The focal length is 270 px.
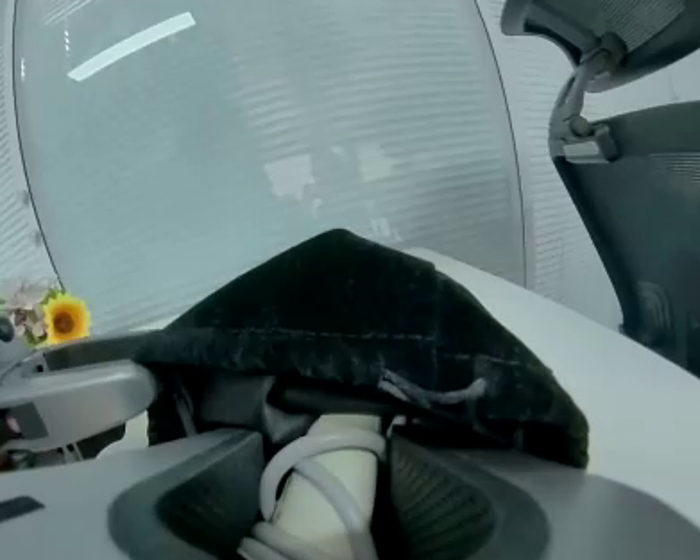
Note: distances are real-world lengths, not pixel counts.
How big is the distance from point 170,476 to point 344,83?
60.4 cm

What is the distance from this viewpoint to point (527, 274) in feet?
2.095

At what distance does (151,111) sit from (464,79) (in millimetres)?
647

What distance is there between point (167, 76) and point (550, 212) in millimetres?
908

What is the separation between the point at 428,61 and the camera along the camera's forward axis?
47.9 cm

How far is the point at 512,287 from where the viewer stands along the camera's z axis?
307 millimetres

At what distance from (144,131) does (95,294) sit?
14.35 inches

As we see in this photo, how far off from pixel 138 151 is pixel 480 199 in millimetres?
728

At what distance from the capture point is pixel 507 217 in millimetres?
603

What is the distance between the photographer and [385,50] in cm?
46.1

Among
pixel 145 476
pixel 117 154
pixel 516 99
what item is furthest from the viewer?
pixel 516 99

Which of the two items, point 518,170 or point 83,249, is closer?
point 83,249

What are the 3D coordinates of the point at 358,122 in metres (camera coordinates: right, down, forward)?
(0.020, -0.310, 0.495)

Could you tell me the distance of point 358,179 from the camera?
0.525 meters

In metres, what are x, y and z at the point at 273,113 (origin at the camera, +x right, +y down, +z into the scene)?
(-0.141, -0.317, 0.457)

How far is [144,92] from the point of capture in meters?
0.385

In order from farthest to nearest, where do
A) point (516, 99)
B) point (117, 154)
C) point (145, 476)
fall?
point (516, 99) > point (117, 154) > point (145, 476)

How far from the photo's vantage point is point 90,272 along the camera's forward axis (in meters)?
0.442

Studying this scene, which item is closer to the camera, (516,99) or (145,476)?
(145,476)

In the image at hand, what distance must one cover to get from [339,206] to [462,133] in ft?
1.044

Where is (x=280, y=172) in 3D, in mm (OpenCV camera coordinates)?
(-131, -207, 490)

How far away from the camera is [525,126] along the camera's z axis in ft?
1.740

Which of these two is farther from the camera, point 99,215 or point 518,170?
point 518,170
